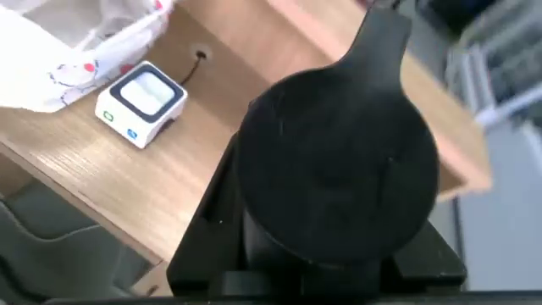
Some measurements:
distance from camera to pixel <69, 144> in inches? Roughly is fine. 16
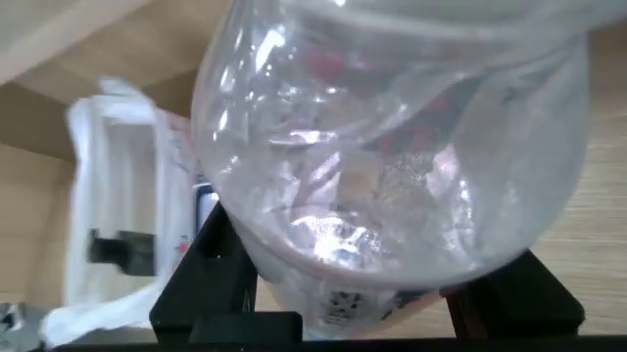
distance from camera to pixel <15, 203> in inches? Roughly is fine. 27
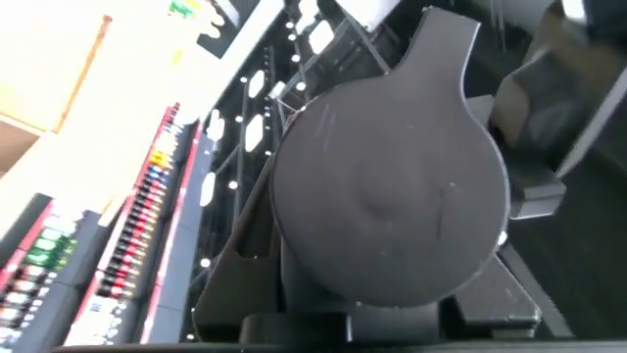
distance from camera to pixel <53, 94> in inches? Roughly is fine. 25
